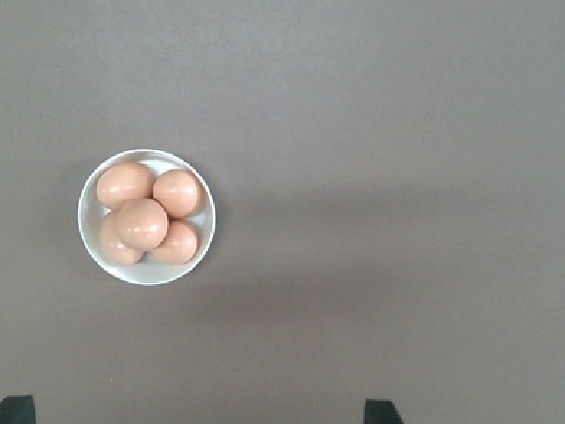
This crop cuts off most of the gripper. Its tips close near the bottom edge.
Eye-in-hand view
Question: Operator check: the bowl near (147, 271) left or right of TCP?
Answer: Left.

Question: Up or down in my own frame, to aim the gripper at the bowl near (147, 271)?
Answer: Down.

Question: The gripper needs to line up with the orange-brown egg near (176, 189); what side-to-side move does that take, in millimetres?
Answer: 42 mm to the left.

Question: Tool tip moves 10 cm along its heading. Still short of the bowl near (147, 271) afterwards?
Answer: Yes.

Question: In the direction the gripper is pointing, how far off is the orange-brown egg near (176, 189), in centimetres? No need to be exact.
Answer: Approximately 32 cm.

